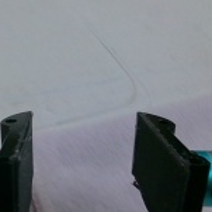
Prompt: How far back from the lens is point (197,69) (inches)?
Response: Point (197,69) sits about 10.9 inches away.

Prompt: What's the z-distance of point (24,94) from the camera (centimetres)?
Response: Close to 18.0 centimetres.

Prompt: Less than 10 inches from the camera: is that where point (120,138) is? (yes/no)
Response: yes

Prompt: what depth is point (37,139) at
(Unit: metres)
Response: Estimated at 0.161 metres.

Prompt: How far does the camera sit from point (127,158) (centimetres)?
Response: Close to 17.6 centimetres.

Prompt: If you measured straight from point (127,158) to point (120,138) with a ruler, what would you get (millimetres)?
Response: I get 14 millimetres.

